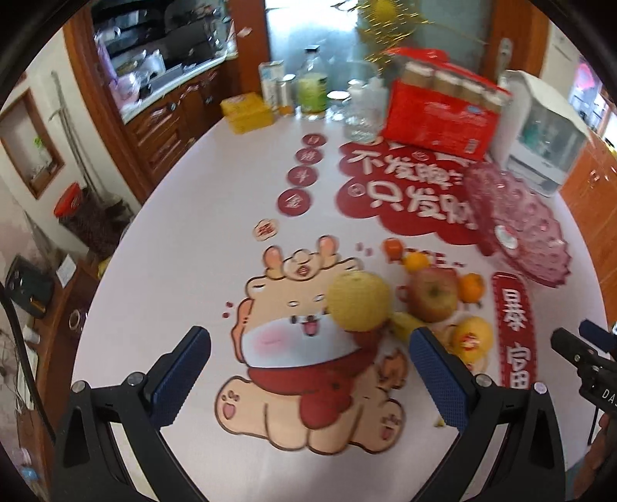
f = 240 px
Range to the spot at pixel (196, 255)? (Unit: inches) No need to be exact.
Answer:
The camera is 12 inches from the spot at pixel (196, 255).
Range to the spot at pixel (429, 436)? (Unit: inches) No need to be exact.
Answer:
The camera is 7 inches from the spot at pixel (429, 436).
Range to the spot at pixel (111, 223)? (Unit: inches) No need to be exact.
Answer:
The camera is 41 inches from the spot at pixel (111, 223).
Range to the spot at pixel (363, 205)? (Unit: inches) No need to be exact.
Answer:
The camera is 14 inches from the spot at pixel (363, 205).
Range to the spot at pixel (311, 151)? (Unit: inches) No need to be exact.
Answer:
The camera is 17 inches from the spot at pixel (311, 151).
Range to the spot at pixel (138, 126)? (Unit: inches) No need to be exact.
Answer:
The camera is 34 inches from the spot at pixel (138, 126).
